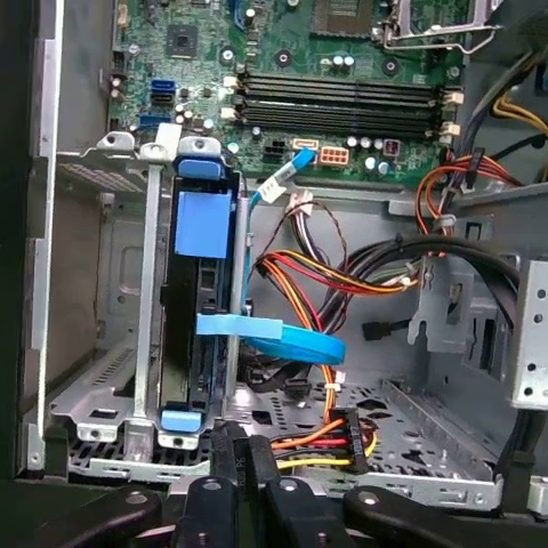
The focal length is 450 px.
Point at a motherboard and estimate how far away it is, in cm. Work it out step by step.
Pixel: (276, 79)
Endpoints: (109, 86), (461, 95)
Size in the image = √((461 − 109)² + (95 − 86)²) = 352 px
Actual size ≈ 23.8 cm
Distance from the camera = focal length × actual size / size in the image = 450 × 23.8 / 352 = 30.4 cm
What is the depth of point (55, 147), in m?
0.17
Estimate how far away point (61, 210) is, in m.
0.25
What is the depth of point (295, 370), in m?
0.28
